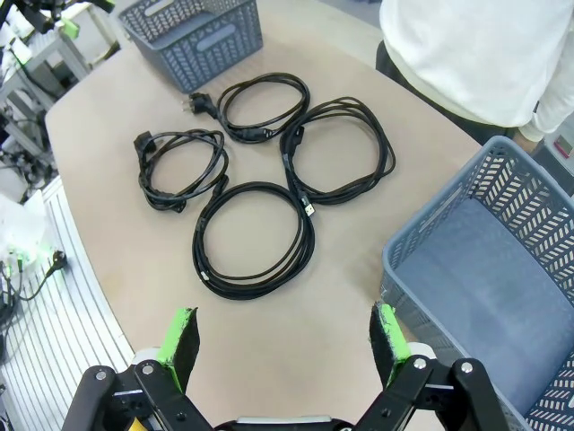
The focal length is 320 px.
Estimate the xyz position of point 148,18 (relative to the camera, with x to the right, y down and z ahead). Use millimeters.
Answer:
(-340, -501, 632)

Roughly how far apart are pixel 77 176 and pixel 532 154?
57.78 inches

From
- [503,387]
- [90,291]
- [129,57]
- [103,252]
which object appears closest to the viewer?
[503,387]

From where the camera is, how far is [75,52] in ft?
3.370

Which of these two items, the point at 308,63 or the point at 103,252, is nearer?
the point at 103,252

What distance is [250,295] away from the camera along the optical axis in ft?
1.311

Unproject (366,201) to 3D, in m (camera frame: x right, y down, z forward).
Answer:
(0.109, -0.029, 0.437)

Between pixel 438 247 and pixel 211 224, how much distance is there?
314mm

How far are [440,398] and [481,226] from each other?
373mm

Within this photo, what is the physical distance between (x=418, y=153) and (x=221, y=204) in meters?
0.304

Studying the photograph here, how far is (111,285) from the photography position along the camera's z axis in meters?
0.443

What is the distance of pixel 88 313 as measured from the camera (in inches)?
23.00

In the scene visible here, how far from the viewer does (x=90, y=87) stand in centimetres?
66.9

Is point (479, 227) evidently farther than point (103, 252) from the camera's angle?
No

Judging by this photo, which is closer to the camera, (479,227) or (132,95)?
(479,227)

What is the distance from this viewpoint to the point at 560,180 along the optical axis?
36.54 inches

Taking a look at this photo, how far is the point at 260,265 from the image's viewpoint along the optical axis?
0.422m

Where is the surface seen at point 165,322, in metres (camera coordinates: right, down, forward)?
(-0.167, 0.137, 0.409)

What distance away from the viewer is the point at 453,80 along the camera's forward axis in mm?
447

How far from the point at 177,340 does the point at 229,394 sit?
0.982 feet

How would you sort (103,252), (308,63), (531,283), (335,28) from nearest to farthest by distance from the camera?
(531,283) < (103,252) < (308,63) < (335,28)

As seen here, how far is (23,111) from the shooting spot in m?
1.345

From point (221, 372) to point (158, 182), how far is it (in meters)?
0.313
